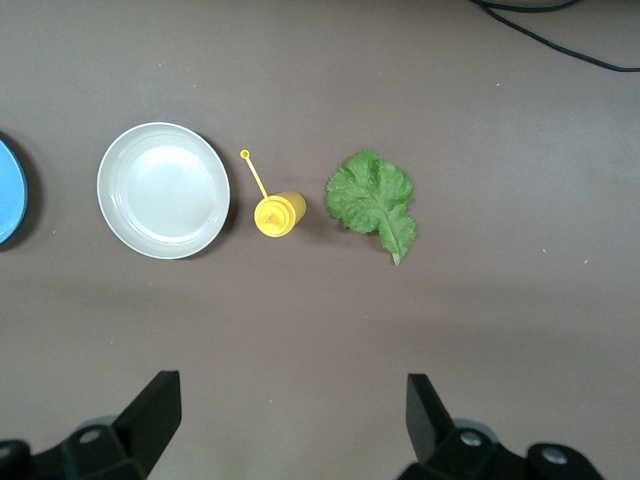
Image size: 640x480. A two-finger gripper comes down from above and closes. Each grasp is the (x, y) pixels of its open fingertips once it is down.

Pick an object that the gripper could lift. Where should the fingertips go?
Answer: [[248, 223], [306, 202]]

